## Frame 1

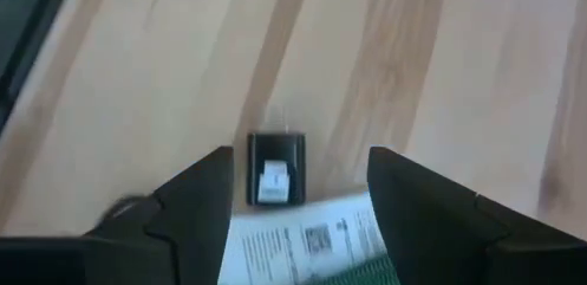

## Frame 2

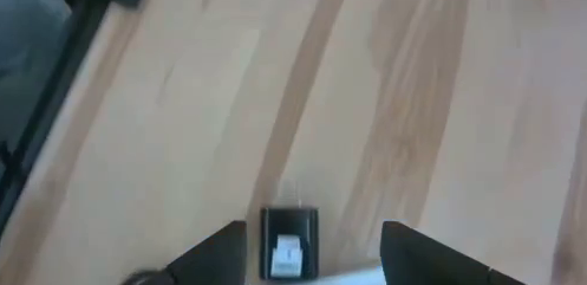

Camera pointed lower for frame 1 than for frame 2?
yes
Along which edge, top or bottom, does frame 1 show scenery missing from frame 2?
bottom
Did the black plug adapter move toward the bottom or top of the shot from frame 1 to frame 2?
bottom
